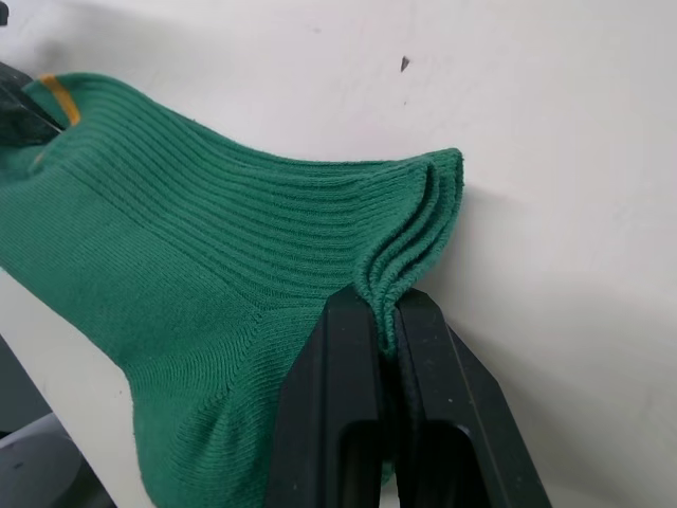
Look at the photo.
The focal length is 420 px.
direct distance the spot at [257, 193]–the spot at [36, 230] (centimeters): 8.7
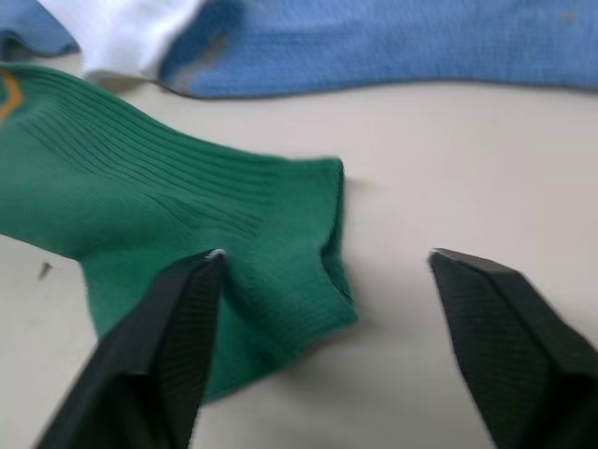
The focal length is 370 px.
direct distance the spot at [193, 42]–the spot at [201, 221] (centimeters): 9.4
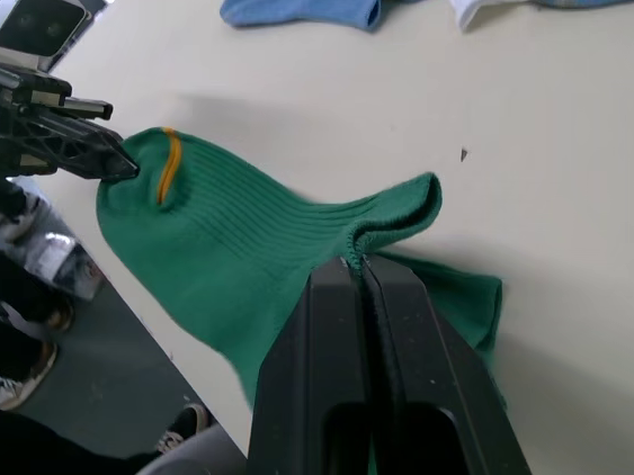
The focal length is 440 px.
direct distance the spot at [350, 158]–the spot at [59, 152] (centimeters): 16.0
